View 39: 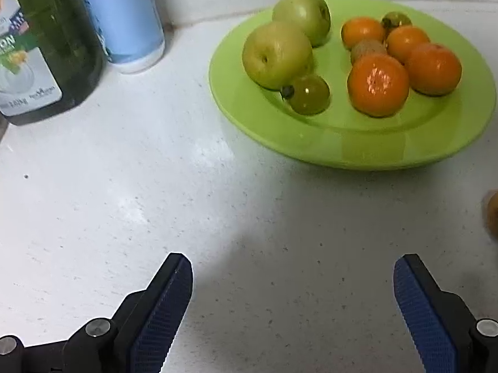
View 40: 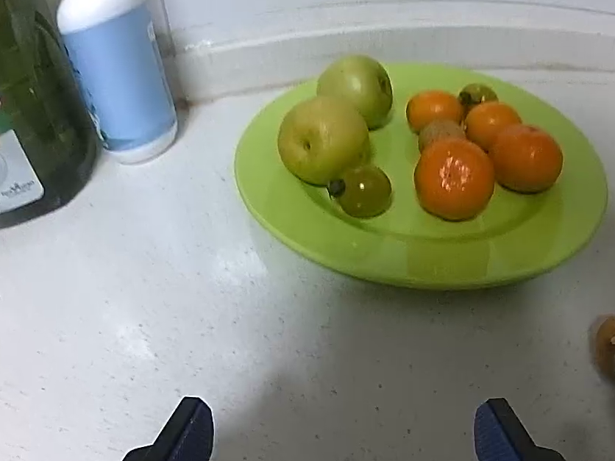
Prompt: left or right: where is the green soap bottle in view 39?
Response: left

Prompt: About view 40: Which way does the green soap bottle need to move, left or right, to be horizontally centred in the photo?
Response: right

